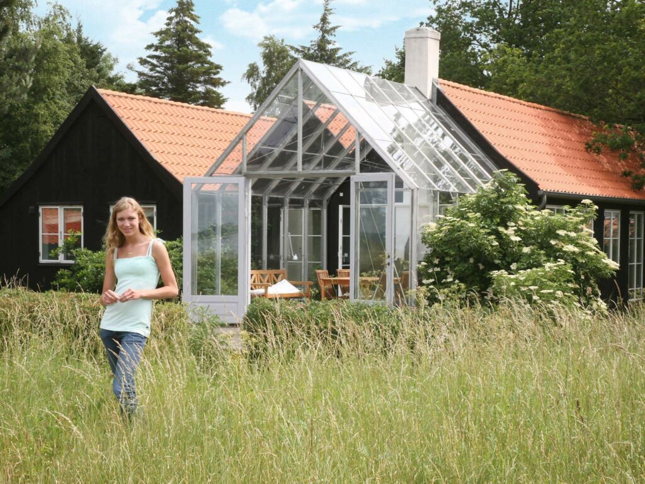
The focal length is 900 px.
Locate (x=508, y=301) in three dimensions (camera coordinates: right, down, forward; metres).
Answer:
(1.82, 0.58, 8.84)

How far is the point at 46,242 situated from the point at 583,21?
1326 centimetres

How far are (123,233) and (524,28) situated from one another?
92.2ft

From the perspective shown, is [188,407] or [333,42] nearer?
[188,407]

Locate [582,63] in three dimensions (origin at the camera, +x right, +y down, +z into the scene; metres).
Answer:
(5.87, -4.02, 20.38)

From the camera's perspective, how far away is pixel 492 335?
287 inches

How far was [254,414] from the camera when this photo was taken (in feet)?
18.6

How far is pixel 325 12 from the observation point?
4600 centimetres

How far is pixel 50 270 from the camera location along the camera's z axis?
19.5 m

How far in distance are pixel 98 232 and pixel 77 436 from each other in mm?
14142

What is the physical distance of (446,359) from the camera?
6.77 metres

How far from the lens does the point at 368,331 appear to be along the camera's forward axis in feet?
24.2

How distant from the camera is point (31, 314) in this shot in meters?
9.59

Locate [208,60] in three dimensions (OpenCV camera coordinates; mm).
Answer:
(-5782, -9159, 45625)

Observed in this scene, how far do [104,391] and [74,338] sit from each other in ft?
7.95

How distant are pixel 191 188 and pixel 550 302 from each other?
6043 millimetres

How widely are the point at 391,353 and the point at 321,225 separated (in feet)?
37.5

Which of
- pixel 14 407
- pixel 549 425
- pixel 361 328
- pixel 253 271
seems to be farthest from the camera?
pixel 253 271

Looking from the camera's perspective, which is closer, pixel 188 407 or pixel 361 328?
pixel 188 407

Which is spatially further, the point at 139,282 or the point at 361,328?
the point at 361,328

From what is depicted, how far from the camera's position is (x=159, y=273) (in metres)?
6.43

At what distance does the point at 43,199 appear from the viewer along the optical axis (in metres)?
19.8

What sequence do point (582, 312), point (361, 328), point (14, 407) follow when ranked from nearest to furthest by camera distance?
point (14, 407), point (361, 328), point (582, 312)
